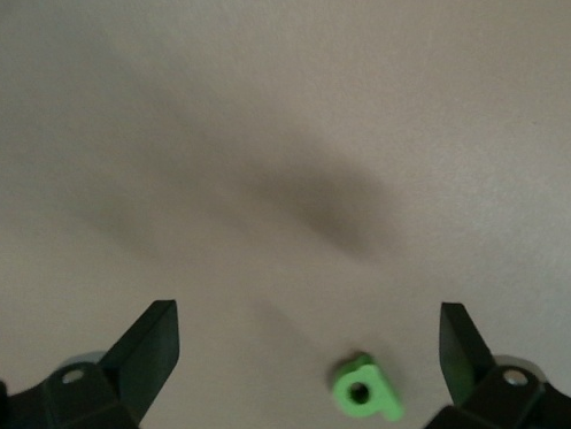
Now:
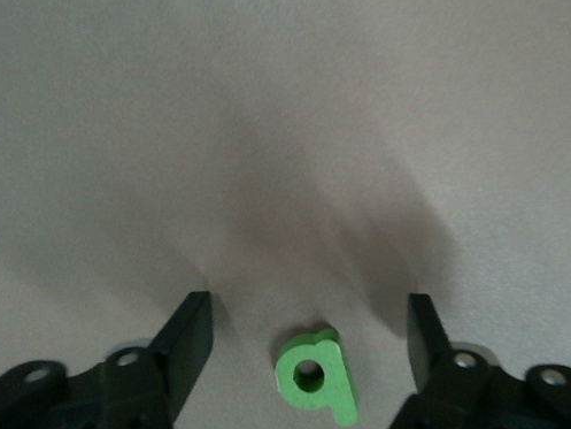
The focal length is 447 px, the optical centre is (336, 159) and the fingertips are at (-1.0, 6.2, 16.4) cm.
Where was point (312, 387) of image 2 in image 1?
[364, 400]
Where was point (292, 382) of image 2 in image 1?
[347, 400]
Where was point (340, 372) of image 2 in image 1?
[381, 384]
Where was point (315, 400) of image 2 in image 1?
[368, 408]
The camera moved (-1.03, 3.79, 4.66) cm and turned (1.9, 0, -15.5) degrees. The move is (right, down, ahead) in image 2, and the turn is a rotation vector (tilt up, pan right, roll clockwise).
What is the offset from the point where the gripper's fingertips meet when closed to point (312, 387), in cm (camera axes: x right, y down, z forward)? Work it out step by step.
Match in image 1: (364, 400)
Lens distortion: small
Without the rotation = (364, 400) rotated by (-1.9, 0, 15.5) degrees = (296, 418)
Shift in y = 418 - 387 = 31 px
Pixels from centre = 418 - 159 = 259 px
Depth = (focal length * move down - pixels from centre * move ahead) / shift = (447 * 3.79 - 259 * 4.66) / 31 = (1694.13 - 1206.94) / 31 = 487.19 / 31 = 15.7 cm
Right of the camera = (x - centre x) * depth / focal length = (312 - 336) * 15.7 / 447 = -0.8 cm
Down from the camera = (y - centre y) * depth / focal length = (387 - 159) * 15.7 / 447 = 8.0 cm
From the fingertips = (right, down, depth) - fingertips = (-0.8, 8.0, 15.7) - (-1.0, 6.2, 16.4) = (0.2, 1.8, -0.7) cm
Between the fingers? maybe
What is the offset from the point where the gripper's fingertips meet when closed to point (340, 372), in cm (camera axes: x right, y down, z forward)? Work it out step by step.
Match in image 1: (381, 384)
Lens distortion: small, but the parallax is too slight for a reliable depth
Depth: about 14.7 cm
Right of the camera = (x - centre x) * depth / focal length = (340 - 336) * 14.7 / 447 = 0.1 cm
Down from the camera = (y - centre y) * depth / focal length = (372 - 159) * 14.7 / 447 = 7.0 cm
From the fingertips = (right, down, depth) - fingertips = (0.1, 7.0, 14.7) - (-1.0, 6.2, 16.4) = (1.1, 0.8, -1.7) cm
Between the fingers? yes
